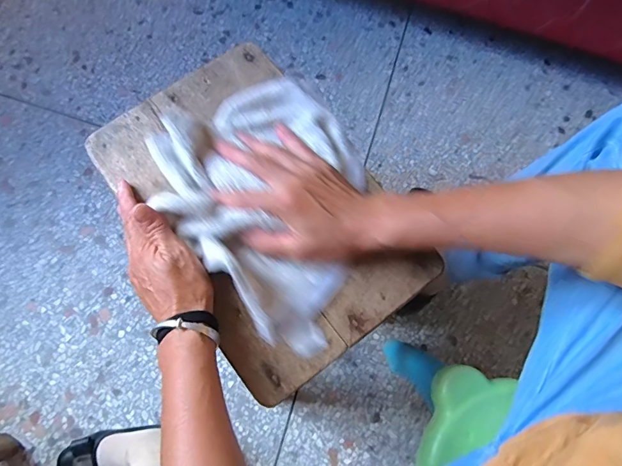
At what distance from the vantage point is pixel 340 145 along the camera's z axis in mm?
419

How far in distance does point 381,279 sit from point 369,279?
0.011 m

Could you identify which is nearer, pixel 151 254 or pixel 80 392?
pixel 151 254

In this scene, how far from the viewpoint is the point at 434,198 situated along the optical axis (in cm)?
35.8

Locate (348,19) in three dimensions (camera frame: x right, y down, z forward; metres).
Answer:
(0.077, -0.449, 0.908)

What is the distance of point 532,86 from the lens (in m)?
0.924

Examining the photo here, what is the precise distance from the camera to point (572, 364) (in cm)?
37.6

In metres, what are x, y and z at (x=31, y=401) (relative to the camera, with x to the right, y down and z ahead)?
(-0.431, 0.261, 0.621)

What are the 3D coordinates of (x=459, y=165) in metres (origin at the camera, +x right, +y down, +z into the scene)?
(0.282, -0.129, 0.846)

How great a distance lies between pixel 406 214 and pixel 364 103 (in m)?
0.559

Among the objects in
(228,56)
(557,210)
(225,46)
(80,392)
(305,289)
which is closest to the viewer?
(557,210)

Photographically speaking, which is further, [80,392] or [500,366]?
[500,366]

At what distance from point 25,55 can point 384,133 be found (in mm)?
732

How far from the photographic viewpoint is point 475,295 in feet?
2.472

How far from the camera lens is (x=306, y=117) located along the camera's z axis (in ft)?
1.356

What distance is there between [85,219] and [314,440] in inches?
20.84

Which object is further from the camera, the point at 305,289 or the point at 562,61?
the point at 562,61

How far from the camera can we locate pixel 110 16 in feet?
2.809

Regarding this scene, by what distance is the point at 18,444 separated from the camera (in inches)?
23.61

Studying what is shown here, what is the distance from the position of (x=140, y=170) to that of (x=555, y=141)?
0.816m

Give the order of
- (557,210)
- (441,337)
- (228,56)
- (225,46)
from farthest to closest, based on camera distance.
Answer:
(225,46)
(441,337)
(228,56)
(557,210)

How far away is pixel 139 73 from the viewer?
0.826m

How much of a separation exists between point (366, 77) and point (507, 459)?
731 millimetres
